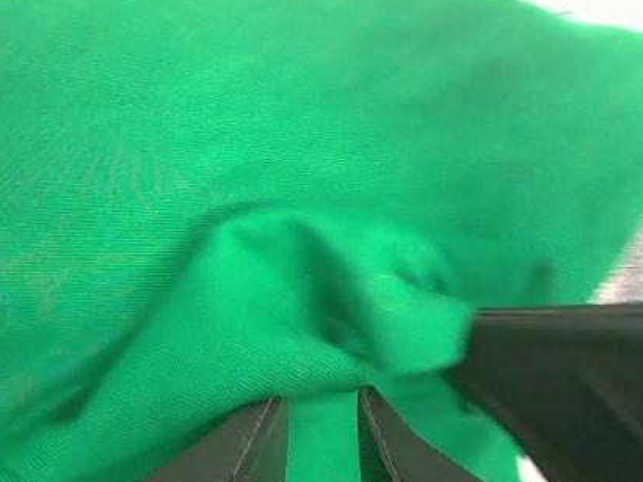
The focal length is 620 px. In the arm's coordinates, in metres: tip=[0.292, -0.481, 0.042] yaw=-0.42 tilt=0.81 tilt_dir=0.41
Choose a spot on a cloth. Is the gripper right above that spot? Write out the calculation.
Cloth: at (159, 184)
Spot straight below the gripper: (279, 374)
Gap right in the picture ≈ -0.030 m
Gap up in the picture ≈ 0.051 m
Picture right, in the arm's axes = (cos(yaw), sin(yaw)) = (cos(-0.42), sin(-0.42)) = (0.913, -0.408)
Picture up, in the arm's axes = (-sin(yaw), cos(yaw)) = (0.408, 0.913)
Move = gap right × picture right + gap up × picture up = -0.030 × (0.913, -0.408) + 0.051 × (0.408, 0.913) = (-0.007, 0.059) m
New position = tip + move = (0.292, -0.481) + (-0.007, 0.059) = (0.285, -0.422) m
Length of the move = √((-0.007)² + 0.059²) = 0.059 m
Lined up (within 0.02 m)? 0.059 ≥ 0.02, so no
